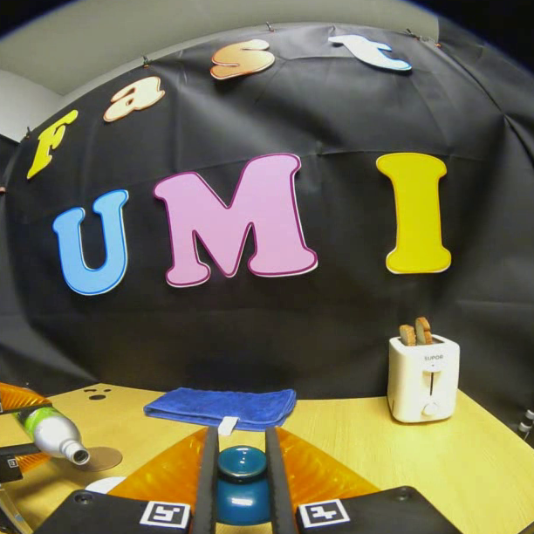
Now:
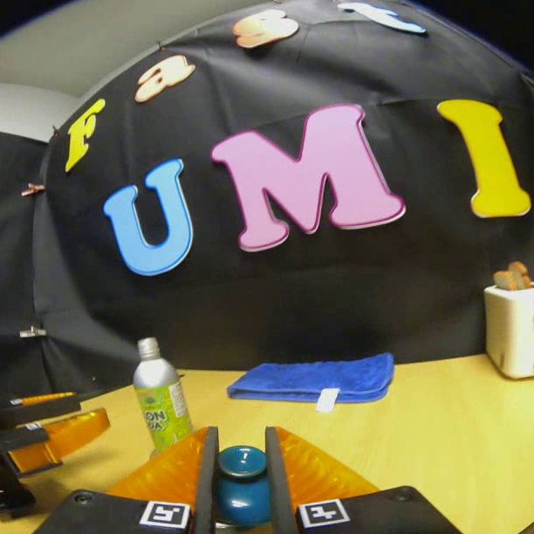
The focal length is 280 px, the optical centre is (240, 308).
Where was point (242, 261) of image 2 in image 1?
[166, 294]
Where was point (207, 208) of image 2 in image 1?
[143, 239]
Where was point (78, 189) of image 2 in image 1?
[34, 200]
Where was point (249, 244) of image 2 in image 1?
[174, 280]
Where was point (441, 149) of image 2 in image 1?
[369, 204]
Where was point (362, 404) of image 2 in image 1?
[257, 433]
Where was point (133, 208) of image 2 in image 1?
[78, 229]
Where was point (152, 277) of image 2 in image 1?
[87, 297]
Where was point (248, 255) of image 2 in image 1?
[172, 289]
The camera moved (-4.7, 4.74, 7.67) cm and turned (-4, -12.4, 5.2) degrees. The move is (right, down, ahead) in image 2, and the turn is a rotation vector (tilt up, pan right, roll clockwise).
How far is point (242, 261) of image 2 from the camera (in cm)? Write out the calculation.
In image 1: (166, 294)
Lens distortion: too large to triangulate
Estimated depth ≈ 68.5 cm
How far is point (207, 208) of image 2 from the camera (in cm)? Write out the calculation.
In image 1: (143, 239)
Lens distortion: too large to triangulate
Estimated depth ≈ 69.0 cm
